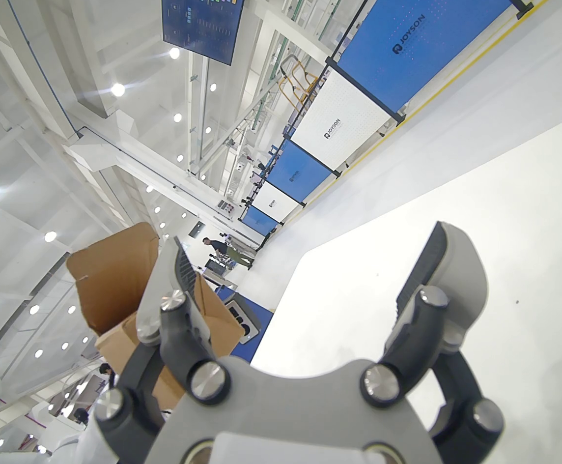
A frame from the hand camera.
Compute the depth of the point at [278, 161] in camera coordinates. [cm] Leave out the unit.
430.7
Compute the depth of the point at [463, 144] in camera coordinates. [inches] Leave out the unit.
60.2
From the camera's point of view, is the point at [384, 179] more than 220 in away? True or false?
False.
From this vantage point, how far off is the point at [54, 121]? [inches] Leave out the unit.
104.4
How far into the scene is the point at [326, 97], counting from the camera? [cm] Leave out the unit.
302.5
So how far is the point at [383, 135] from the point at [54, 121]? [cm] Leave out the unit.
416.3
